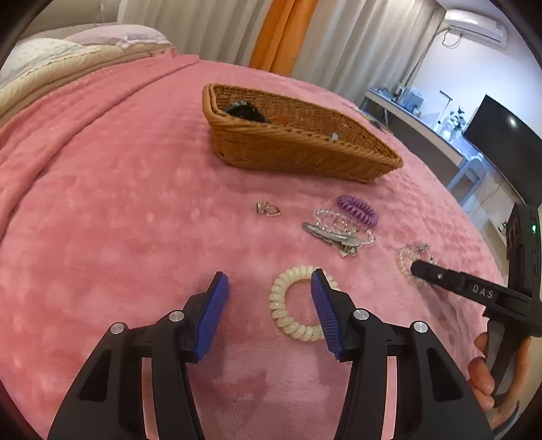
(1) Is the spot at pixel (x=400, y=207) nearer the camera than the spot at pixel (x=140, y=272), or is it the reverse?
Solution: The spot at pixel (x=140, y=272).
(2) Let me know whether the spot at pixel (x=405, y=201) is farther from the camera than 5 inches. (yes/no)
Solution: Yes.
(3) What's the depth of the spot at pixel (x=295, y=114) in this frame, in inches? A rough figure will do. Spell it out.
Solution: Thirteen inches.
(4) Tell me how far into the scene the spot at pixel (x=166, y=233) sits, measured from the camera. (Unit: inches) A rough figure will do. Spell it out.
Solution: Five inches.
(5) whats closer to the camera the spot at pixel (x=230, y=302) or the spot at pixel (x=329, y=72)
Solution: The spot at pixel (x=230, y=302).
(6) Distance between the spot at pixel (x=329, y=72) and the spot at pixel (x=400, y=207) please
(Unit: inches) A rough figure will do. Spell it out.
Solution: Eighty-one inches.
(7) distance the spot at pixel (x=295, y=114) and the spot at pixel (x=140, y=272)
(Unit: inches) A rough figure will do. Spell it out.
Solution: Thirteen inches.
